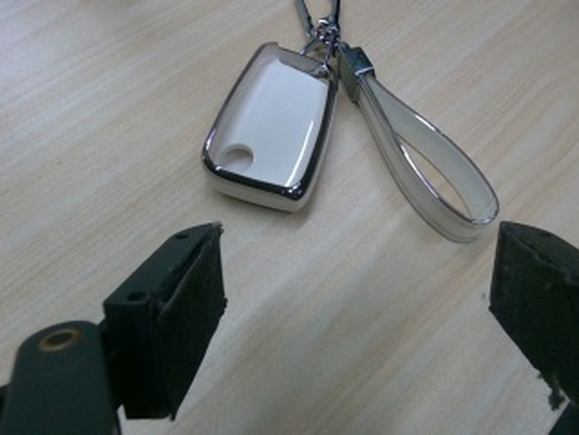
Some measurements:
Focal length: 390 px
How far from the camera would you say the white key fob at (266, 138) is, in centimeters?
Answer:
Estimated at 14.6 cm.
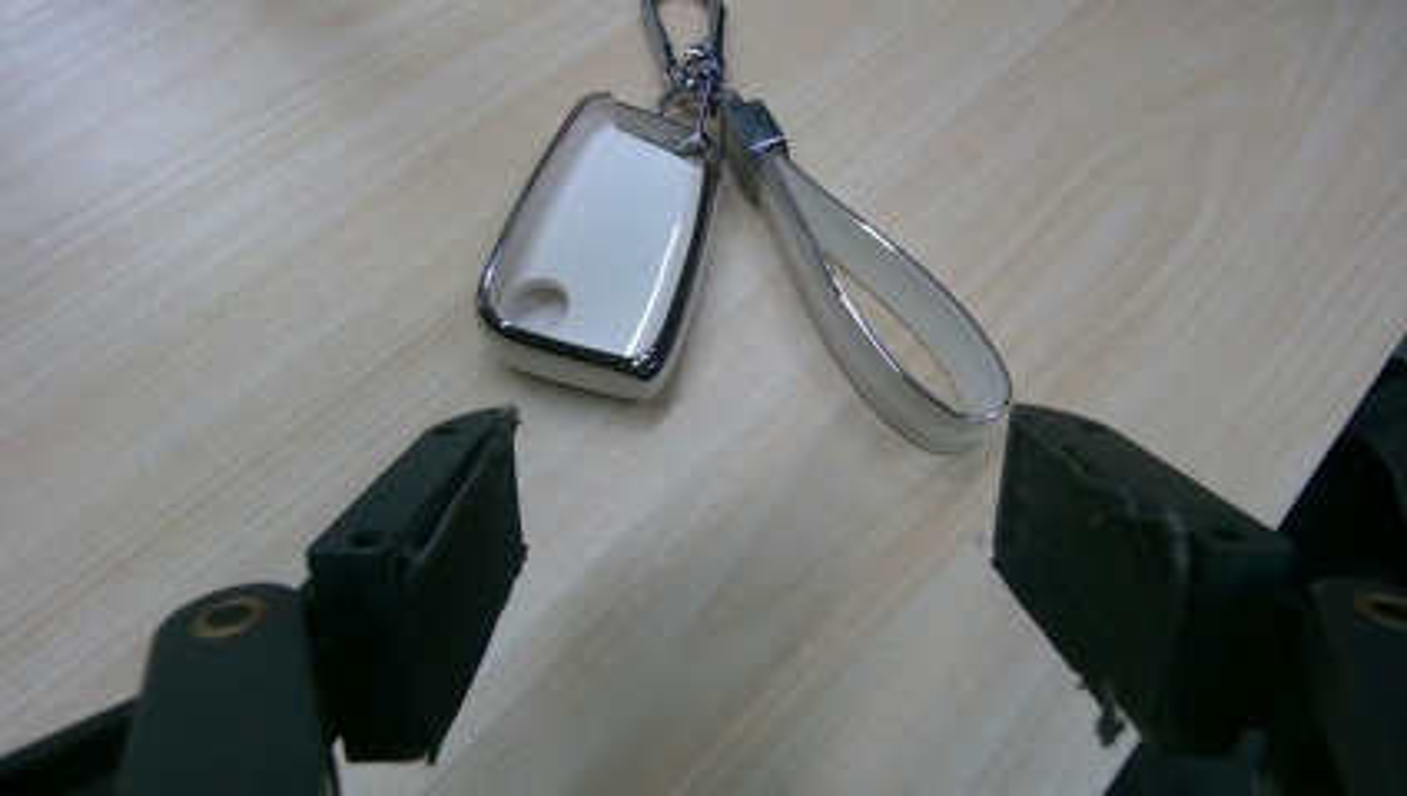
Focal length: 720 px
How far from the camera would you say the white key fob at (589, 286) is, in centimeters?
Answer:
Estimated at 14.6 cm.
